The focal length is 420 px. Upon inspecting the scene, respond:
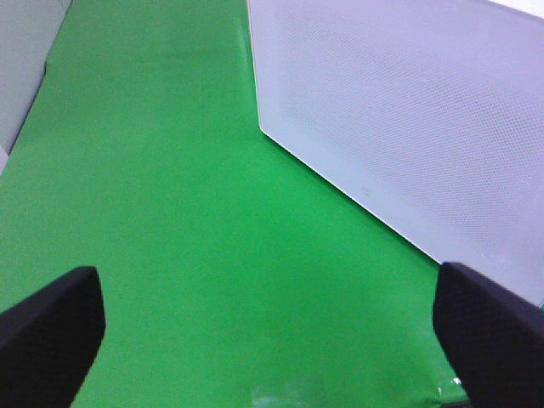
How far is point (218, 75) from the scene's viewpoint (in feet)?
2.168

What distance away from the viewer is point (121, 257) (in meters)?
0.447

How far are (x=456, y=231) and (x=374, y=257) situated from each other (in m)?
0.087

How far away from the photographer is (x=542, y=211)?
0.289 m

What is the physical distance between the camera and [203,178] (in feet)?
1.690

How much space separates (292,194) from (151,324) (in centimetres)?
20.5

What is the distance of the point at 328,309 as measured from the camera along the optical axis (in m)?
0.391

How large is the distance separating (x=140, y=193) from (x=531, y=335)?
1.551 feet

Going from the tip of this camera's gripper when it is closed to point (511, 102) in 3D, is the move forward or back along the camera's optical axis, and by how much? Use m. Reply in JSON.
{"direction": "forward", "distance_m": 0.145}

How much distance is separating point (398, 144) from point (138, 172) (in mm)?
323

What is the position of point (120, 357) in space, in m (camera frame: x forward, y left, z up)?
(0.376, 0.133, -0.153)

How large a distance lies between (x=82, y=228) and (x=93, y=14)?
21.16 inches

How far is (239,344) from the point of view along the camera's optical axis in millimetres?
375

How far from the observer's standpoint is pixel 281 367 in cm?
36.0

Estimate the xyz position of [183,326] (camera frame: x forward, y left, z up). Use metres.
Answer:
(0.391, 0.081, -0.131)

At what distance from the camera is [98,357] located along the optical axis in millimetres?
378

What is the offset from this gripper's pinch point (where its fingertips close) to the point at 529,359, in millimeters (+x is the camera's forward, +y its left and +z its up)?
(-38, -51, -2)

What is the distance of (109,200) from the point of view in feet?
1.650

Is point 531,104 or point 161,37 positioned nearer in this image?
point 531,104

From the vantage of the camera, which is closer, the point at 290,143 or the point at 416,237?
the point at 416,237

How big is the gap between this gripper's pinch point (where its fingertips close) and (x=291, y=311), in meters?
0.286

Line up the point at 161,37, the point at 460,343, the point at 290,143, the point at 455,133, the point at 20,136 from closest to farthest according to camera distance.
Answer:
the point at 460,343 < the point at 455,133 < the point at 290,143 < the point at 20,136 < the point at 161,37

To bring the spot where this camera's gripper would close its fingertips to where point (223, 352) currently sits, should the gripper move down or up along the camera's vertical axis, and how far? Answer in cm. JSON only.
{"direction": "down", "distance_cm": 11.6}

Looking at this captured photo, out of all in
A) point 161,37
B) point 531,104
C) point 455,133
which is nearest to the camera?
point 531,104

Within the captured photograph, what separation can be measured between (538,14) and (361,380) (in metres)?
0.289

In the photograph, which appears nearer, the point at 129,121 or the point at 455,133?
the point at 455,133

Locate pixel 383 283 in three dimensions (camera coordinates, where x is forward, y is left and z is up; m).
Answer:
(0.405, -0.109, -0.094)
